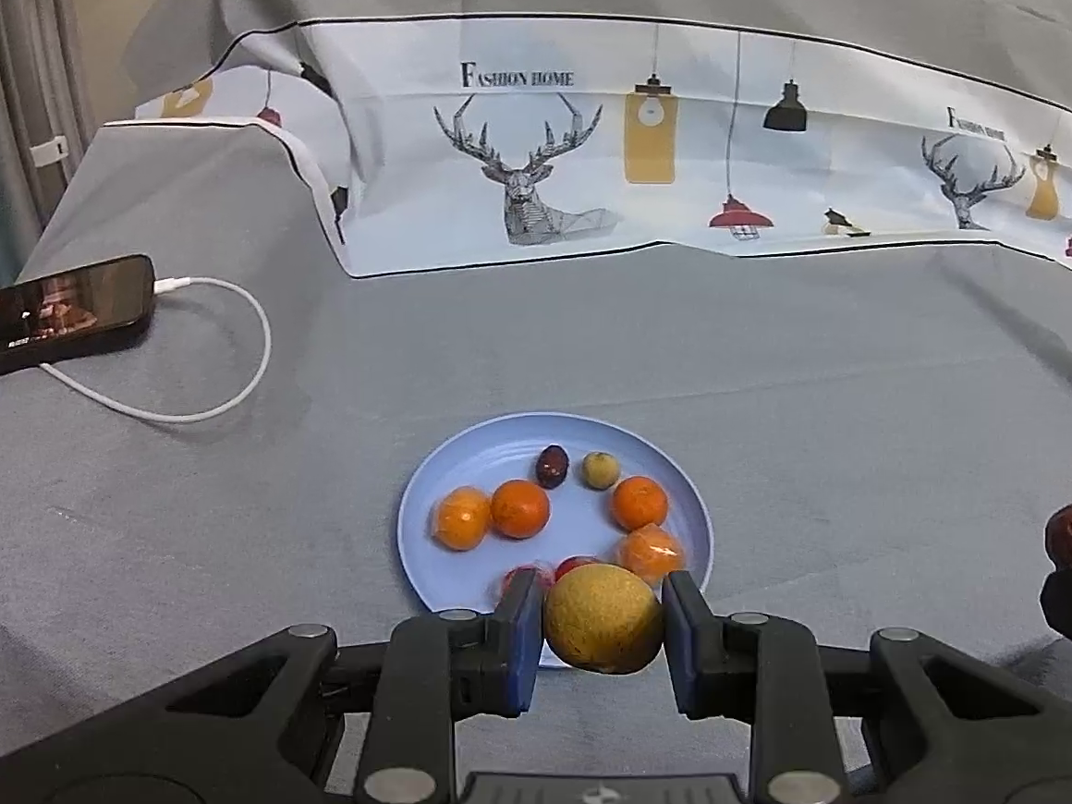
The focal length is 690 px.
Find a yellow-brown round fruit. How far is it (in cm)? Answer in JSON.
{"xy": [603, 618], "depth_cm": 12.4}
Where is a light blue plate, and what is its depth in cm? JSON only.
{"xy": [495, 451], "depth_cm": 47.9}
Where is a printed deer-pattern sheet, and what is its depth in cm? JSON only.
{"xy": [459, 139], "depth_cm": 69.3}
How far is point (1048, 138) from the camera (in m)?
0.795
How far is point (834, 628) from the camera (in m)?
0.417
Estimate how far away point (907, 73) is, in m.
0.733
